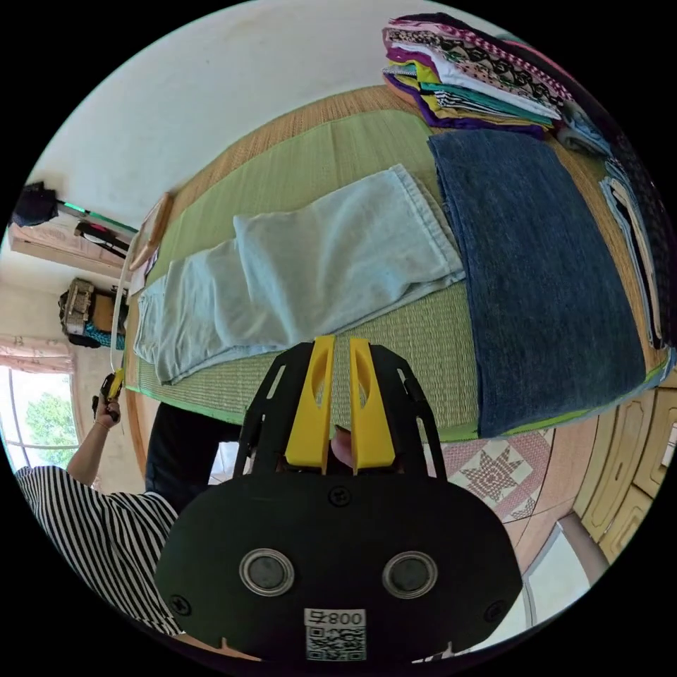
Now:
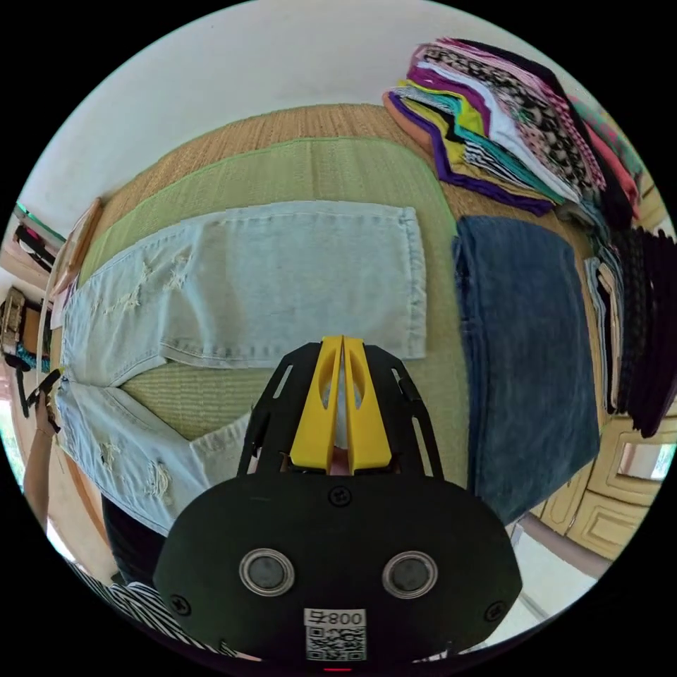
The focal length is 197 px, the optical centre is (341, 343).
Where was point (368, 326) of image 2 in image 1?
[370, 226]
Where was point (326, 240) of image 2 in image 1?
[343, 184]
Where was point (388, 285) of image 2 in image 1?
[385, 201]
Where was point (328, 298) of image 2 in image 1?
[343, 215]
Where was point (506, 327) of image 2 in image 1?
[473, 201]
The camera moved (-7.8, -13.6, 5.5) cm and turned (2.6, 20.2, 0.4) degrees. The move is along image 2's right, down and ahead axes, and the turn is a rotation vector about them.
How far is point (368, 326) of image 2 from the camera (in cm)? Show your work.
Match in image 1: (370, 226)
Lens distortion: too large to triangulate
Depth ≈ 20.2 cm
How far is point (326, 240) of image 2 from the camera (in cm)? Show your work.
Match in image 1: (343, 184)
Lens distortion: too large to triangulate
Depth ≈ 21.6 cm
